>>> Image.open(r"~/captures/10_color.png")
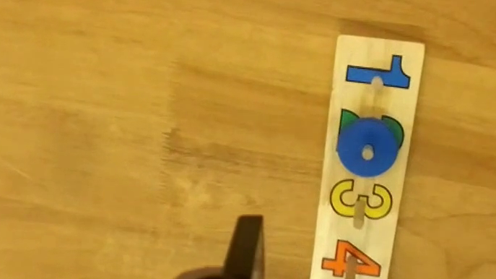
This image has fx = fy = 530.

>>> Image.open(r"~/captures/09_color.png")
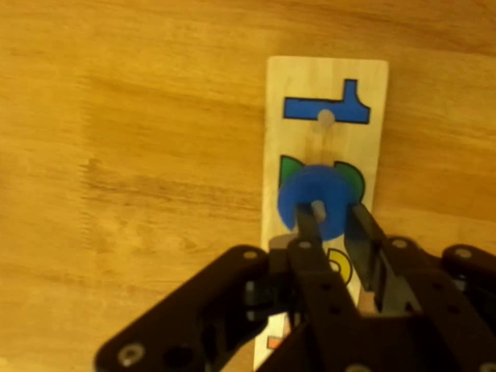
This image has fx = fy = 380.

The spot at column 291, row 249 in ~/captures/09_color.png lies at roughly 124mm from the camera.
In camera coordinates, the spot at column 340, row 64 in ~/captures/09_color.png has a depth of 172mm.
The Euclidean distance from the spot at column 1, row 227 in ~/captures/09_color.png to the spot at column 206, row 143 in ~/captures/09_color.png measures 144mm.
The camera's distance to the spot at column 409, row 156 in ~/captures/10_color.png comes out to 339mm.
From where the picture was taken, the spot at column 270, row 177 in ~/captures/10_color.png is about 364mm away.
